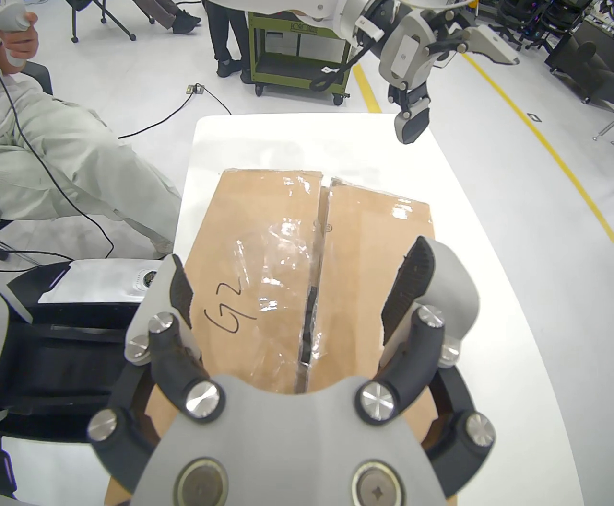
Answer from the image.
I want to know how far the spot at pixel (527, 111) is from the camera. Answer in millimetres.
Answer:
1787 millimetres.
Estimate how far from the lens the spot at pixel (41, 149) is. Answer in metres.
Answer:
0.490 metres.
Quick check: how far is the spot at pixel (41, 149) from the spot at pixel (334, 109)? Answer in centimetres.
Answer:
151.8 centimetres.
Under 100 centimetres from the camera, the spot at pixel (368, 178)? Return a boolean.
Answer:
True
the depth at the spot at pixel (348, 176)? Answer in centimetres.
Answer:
48.9 centimetres.
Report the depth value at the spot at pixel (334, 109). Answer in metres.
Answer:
1.536 metres.
